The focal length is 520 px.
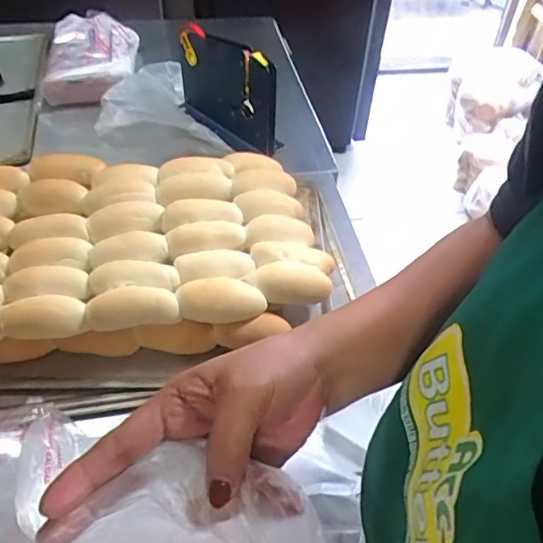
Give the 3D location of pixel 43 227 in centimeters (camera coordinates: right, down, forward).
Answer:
(-24.6, -4.7, 56.7)

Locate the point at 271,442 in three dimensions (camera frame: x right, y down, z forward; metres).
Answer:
(0.000, 0.095, 0.293)

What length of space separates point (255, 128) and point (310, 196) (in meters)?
0.165

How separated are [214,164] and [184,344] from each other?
240 mm

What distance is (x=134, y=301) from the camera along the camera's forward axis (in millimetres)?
518

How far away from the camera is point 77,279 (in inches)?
21.00

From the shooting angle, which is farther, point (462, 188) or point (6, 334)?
point (462, 188)

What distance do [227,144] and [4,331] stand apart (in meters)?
0.464

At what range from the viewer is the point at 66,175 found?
2.048 feet

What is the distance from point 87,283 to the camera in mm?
531

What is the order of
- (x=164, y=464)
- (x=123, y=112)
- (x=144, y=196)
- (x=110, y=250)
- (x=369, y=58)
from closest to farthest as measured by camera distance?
(x=164, y=464)
(x=110, y=250)
(x=144, y=196)
(x=123, y=112)
(x=369, y=58)

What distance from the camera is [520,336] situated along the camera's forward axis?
21.4 centimetres

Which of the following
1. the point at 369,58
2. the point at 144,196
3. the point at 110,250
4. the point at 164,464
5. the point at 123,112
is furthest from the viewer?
the point at 369,58

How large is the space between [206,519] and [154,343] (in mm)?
284

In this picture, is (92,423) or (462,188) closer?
(92,423)

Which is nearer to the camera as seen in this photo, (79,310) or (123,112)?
(79,310)

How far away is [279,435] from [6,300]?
1.135ft

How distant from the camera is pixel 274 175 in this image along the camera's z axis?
665 millimetres

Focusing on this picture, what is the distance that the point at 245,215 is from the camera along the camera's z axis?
0.609 m

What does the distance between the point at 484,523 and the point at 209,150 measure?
0.748 metres

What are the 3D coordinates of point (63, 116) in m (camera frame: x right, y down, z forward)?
(-0.341, -0.255, 0.863)

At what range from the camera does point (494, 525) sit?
0.170 meters

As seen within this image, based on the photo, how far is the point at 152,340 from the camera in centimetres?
53.2
